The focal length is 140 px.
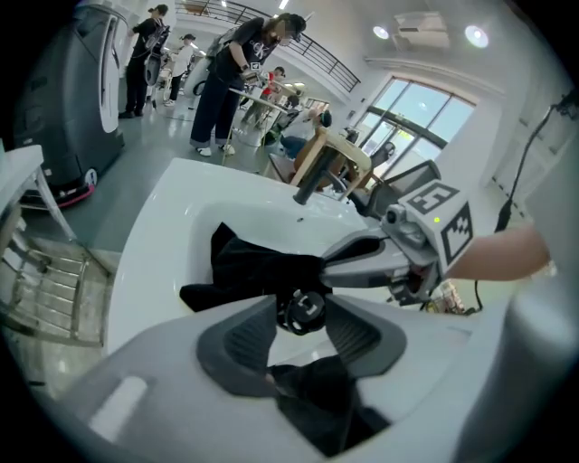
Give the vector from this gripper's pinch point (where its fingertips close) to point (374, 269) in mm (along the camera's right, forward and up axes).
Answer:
(76, 21, 10)

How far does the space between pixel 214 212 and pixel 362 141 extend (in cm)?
572.8

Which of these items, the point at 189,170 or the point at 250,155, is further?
the point at 250,155

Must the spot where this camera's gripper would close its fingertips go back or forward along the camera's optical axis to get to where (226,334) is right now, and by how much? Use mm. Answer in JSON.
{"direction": "back", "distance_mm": 57}

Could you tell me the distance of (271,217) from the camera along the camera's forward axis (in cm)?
35.2

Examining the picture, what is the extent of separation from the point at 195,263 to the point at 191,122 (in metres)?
2.448

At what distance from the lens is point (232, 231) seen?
31.3 centimetres

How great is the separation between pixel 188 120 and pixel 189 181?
2.350 metres

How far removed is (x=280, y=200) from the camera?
14.54 inches

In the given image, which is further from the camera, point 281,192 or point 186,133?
point 186,133

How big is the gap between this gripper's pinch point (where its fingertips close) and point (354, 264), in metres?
0.071

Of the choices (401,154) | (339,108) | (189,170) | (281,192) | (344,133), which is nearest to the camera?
(189,170)

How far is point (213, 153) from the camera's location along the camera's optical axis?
1.182 m

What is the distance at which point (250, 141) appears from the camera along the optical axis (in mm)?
1821

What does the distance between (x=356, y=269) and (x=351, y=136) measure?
5.426 meters

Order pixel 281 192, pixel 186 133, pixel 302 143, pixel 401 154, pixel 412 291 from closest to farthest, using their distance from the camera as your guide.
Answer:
pixel 412 291
pixel 281 192
pixel 186 133
pixel 302 143
pixel 401 154

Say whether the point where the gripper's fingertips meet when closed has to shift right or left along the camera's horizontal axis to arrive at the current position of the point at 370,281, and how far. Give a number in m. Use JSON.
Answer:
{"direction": "right", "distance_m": 0.074}

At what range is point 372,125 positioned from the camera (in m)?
3.831

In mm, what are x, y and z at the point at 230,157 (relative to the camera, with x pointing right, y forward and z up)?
(-700, 1280, 768)

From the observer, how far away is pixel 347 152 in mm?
444

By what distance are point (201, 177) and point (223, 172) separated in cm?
5.9

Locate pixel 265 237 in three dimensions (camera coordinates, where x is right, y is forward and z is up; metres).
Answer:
(-0.087, 0.384, -0.022)

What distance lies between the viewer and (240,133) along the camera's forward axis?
183.7cm

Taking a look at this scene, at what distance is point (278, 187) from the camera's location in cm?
38.8

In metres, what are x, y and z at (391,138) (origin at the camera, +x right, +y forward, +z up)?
(3.100, 3.426, 2.964)

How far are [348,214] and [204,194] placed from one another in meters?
0.511

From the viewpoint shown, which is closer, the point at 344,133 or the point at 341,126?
the point at 344,133
